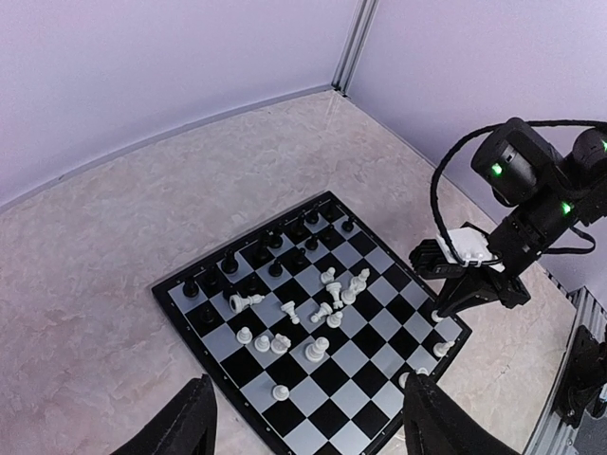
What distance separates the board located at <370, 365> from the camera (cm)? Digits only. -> 33.6
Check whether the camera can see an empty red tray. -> No.
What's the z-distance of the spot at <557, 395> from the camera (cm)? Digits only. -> 36.1
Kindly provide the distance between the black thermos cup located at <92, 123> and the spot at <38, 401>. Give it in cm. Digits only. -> Not in frame.
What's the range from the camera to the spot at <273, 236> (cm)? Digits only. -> 39.9
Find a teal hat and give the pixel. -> Not in view.
